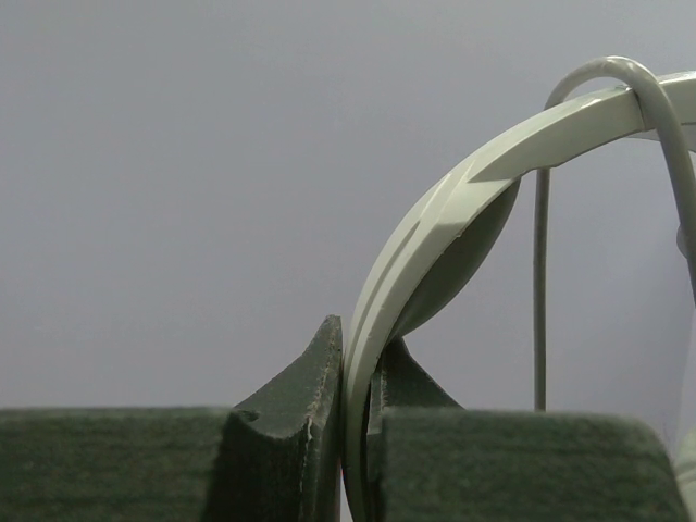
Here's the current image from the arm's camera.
Q: Checking: how far is pixel column 469, row 219 from my camera right now? Reply in plain English.
A: About 9.5cm.
Q: distance camera pixel column 682, row 84
Reply in plain English.
A: About 8.9cm from the camera.
Q: Calculate the distance from pixel column 682, row 84 to pixel column 513, row 75. Reply in plain English.
A: The distance is about 62.3cm.
Q: Measured from the camera, is pixel column 216, row 151 farther than pixel column 496, row 262?
A: No
Q: Report the depth value at pixel column 431, row 226. Reply in plain English.
A: It's roughly 9.4cm from the lens.
Q: Is pixel column 513, row 75 farther from the camera than pixel column 220, row 111?
A: Yes
Q: how far between pixel column 220, row 111 and pixel column 496, row 262
Reply in plain English.
A: Roughly 41.1cm in a straight line.
